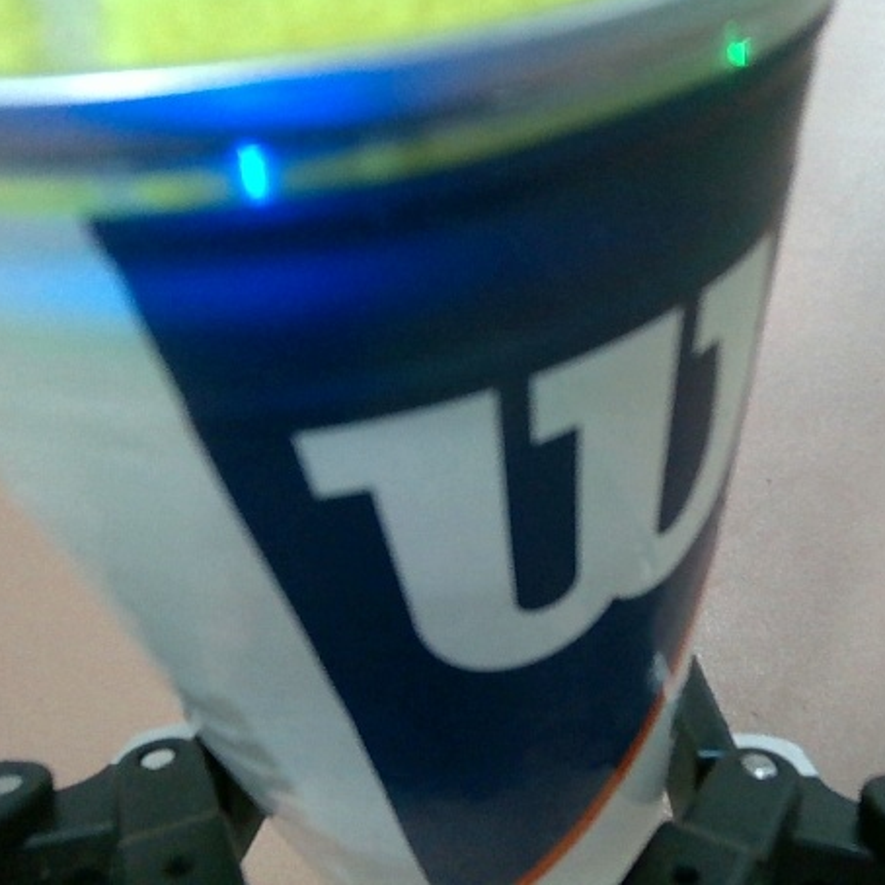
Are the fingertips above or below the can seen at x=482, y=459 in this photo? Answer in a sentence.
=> In the photo, the fingertips are below the can seen at x=482, y=459.
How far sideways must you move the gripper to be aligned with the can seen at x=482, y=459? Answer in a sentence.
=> The left/right displacement of the can seen at x=482, y=459 relative to the tool tip is 7 millimetres right.
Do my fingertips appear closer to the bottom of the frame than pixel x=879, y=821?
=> No.
